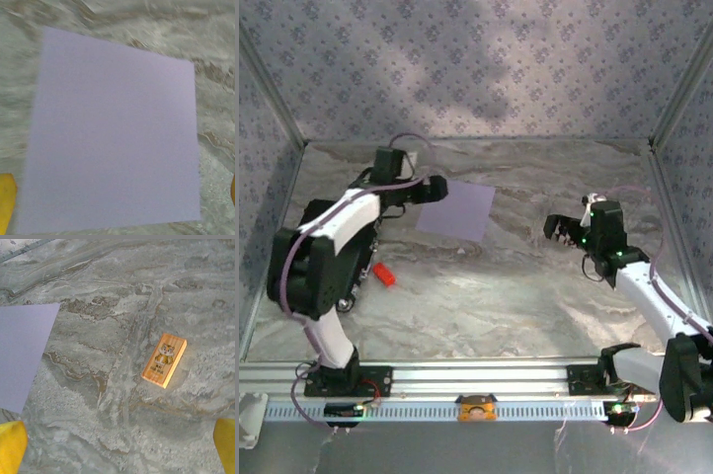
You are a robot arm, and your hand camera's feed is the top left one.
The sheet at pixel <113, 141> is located 135 millimeters from the end effector's fingertips.
